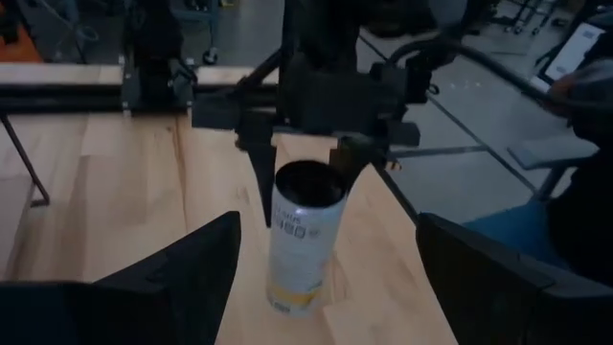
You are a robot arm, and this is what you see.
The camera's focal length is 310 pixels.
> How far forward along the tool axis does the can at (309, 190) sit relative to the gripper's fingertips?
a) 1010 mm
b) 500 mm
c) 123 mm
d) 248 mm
c
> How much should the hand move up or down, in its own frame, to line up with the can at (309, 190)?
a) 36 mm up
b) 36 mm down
b
